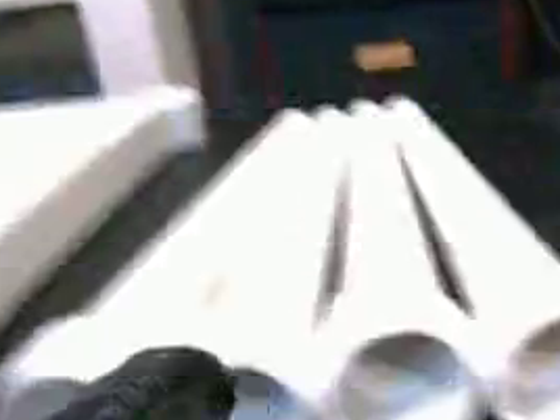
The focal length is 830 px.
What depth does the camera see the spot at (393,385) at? approx. 10.5 in
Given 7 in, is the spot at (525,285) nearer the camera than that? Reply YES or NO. NO
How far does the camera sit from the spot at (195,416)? approx. 3.4 in
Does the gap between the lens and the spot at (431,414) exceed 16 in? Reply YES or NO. NO
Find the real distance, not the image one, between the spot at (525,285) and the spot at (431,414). approx. 2.4 in
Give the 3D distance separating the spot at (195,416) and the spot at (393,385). approx. 7.4 in
